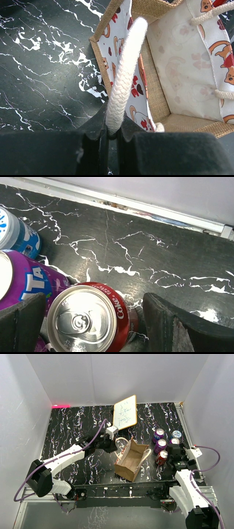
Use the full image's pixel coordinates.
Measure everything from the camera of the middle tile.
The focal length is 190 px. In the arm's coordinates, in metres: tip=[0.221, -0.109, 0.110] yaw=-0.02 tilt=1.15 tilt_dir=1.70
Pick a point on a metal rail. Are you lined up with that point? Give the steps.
Metal rail: pixel (142, 206)
Where the gripper would land if lowered straight down: (94, 296)
Offset right in the image ≈ 0.036 m
Offset up in the image ≈ 0.152 m
Image right, in the arm's axes = (cos(yaw), sin(yaw)) = (cos(-0.02), sin(-0.02)) = (1.000, -0.020)
Image up, in the arm's axes = (-sin(yaw), cos(yaw)) = (0.020, 1.000)
Move = offset right * image right + offset up * image up = 0.036 * (1.000, -0.020) + 0.152 * (0.020, 1.000) = (0.039, 0.151) m
Target = tip + move = (0.221, -0.109) + (0.039, 0.151) = (0.260, 0.042) m
Length of the move = sqrt(0.039^2 + 0.151^2) = 0.156 m
Lined up (within 0.02 m)? 0.156 >= 0.02, so no
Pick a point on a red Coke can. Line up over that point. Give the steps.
Red Coke can: pixel (88, 323)
Where the gripper would land if lowered straight down: (94, 296)
Offset right in the image ≈ 0.000 m
Offset up in the image ≈ -0.021 m
Image right, in the arm's axes = (cos(yaw), sin(yaw)) = (cos(-0.02), sin(-0.02)) = (1.000, -0.020)
Image up, in the arm's axes = (-sin(yaw), cos(yaw)) = (0.020, 1.000)
Move = offset right * image right + offset up * image up = 0.000 * (1.000, -0.020) + (-0.021) * (0.020, 1.000) = (0.000, -0.021) m
Target = tip + move = (0.221, -0.109) + (0.000, -0.021) = (0.221, -0.130) m
Length of the move = sqrt(0.000^2 + (-0.021)^2) = 0.021 m
Lined up already (within 0.02 m)? 0.021 >= 0.02, so no
